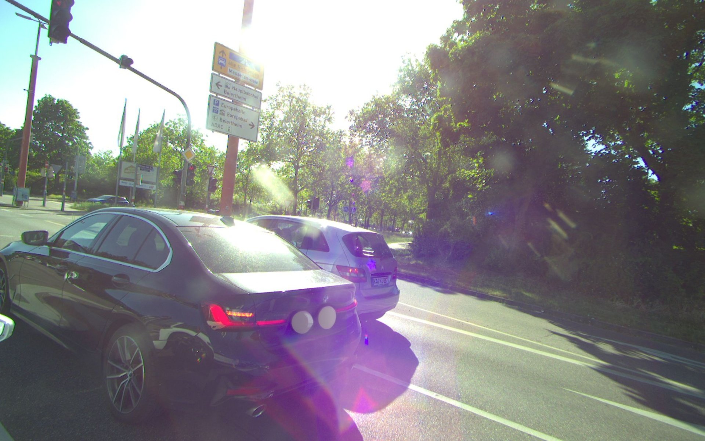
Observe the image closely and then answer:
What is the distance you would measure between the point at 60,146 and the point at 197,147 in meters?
27.0

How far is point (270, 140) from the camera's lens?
1354 inches

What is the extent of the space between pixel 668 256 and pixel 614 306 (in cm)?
357

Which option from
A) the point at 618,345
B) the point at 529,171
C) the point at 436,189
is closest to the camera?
the point at 618,345

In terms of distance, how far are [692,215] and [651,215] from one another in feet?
7.52

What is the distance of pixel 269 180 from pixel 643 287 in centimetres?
5245

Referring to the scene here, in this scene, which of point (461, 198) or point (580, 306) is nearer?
point (580, 306)

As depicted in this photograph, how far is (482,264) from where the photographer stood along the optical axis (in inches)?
573

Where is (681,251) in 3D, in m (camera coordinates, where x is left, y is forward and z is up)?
(-10.85, 12.01, -0.66)

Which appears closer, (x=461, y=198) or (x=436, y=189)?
(x=461, y=198)

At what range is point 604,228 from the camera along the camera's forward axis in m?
14.7

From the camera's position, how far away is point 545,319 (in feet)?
29.5

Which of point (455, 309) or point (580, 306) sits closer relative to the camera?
point (455, 309)

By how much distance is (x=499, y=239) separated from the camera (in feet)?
51.2

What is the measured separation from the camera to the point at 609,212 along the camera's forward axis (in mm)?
13936

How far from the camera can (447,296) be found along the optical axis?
1051 centimetres

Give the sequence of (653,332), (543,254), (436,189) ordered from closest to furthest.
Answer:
(653,332) < (543,254) < (436,189)

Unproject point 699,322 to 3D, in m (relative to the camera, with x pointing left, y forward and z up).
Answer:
(-9.11, 9.55, -2.32)

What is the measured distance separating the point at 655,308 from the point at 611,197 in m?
6.45

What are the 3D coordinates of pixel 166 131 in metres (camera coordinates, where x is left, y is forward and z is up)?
(20.62, 39.73, 10.46)

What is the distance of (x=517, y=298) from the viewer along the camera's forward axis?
417 inches

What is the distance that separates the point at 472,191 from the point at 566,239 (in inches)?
165

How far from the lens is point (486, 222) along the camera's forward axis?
17.1m
